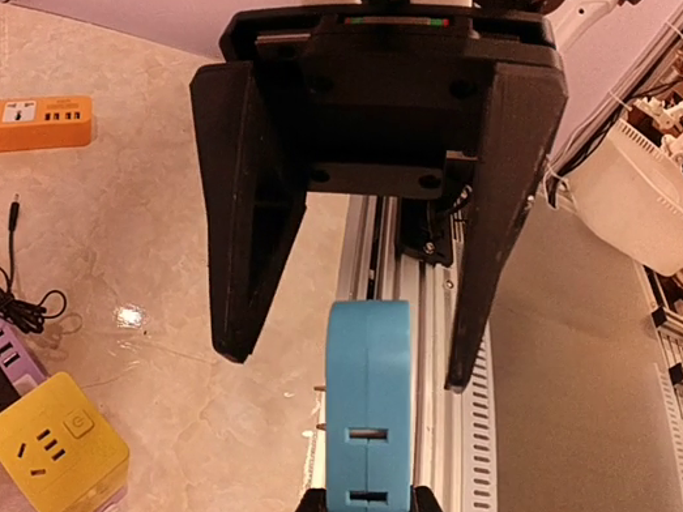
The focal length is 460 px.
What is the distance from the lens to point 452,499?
1.105 ft

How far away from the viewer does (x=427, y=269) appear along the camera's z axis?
498 millimetres

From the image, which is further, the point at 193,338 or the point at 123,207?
the point at 123,207

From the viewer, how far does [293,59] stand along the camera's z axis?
4.93 inches

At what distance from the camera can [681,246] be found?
67.5 cm

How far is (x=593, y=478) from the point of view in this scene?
0.400 meters

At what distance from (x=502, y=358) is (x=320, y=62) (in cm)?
41.2

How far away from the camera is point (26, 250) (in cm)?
32.6

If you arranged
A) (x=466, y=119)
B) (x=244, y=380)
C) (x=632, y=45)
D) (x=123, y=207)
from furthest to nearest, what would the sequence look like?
(x=632, y=45) > (x=123, y=207) > (x=244, y=380) > (x=466, y=119)

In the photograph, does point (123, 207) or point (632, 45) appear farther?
point (632, 45)

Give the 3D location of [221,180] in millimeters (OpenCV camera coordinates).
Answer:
(-30, -19, 113)

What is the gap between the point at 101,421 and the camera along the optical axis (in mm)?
200

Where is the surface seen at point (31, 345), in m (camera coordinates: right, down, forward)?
(-0.229, 0.063, 0.284)

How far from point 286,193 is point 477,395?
1.118 ft

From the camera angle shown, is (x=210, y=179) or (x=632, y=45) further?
(x=632, y=45)

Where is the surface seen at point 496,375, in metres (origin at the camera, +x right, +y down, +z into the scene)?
(0.157, 0.120, 0.439)

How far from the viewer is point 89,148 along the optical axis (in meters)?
0.417

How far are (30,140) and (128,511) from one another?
350 mm

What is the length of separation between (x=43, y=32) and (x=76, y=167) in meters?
0.301

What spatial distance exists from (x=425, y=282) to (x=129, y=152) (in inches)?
13.33

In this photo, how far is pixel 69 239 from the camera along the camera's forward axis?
34.9 centimetres

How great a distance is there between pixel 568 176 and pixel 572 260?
0.176m

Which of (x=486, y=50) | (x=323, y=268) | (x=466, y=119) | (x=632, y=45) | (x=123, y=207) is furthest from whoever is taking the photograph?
(x=632, y=45)
